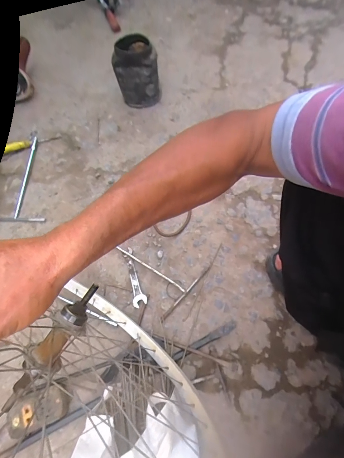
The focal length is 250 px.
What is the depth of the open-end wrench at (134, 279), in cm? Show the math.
Edge pixels: (128, 247), (139, 308)
Physical size parallel to the image plane ≈ 15.8 cm
Size in the image = √((139 - 128)² + (308 - 247)²) = 62 px
Distance from the camera = focal length × physical size / size in the image = 250 × 15.8 / 62 = 63.7 cm
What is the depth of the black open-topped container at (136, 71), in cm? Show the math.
Edge pixels: (133, 33), (139, 108)
Physical size parallel to the image plane ≈ 25.0 cm
Size in the image = √((139 - 133)² + (108 - 33)²) = 75 px
Distance from the camera = focal length × physical size / size in the image = 250 × 25.0 / 75 = 83.3 cm
